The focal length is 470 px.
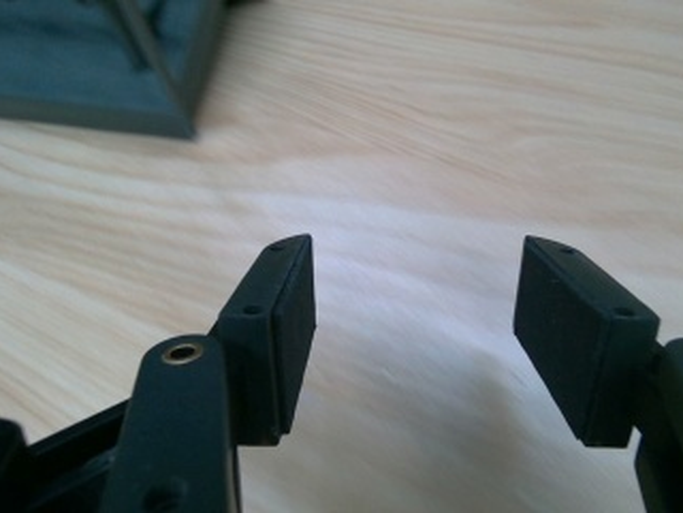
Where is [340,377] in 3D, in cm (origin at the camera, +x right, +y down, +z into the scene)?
(0.0, 3.2, 12.3)

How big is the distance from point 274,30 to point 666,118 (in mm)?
158

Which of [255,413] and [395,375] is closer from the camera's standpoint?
[255,413]

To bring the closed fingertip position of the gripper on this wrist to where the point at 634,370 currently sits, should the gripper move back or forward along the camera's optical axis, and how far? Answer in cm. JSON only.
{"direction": "back", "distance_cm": 4.2}

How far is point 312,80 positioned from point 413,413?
0.430 ft

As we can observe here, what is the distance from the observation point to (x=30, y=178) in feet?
0.567

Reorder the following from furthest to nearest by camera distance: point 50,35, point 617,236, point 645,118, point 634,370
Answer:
point 50,35
point 645,118
point 617,236
point 634,370

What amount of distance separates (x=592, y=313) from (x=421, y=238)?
0.242 feet

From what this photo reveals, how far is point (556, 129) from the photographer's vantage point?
15.8 centimetres

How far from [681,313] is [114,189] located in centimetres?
18.2

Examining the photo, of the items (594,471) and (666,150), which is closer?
(594,471)

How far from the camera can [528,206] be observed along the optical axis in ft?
0.469

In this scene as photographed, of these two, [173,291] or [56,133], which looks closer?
[173,291]

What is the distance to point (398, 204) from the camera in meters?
0.149

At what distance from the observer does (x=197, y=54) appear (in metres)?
0.178

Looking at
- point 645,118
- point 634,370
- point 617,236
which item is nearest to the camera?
point 634,370

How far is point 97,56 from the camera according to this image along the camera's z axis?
0.174 meters

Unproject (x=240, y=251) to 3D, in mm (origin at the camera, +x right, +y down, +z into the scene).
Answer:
(-31, -2, 147)

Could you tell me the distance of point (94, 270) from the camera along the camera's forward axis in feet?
0.492

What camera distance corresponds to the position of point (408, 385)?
4.73 inches

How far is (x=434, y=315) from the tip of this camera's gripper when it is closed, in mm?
22

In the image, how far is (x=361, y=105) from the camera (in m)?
0.173

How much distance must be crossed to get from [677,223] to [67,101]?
209 mm

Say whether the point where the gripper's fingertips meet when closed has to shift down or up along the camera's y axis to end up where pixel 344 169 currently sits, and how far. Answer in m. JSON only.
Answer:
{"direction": "up", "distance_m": 0.036}

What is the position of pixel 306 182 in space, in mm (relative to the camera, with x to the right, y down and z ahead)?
(-11, -25, 157)

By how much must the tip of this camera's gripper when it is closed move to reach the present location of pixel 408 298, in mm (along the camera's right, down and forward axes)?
(1, 6, 21)
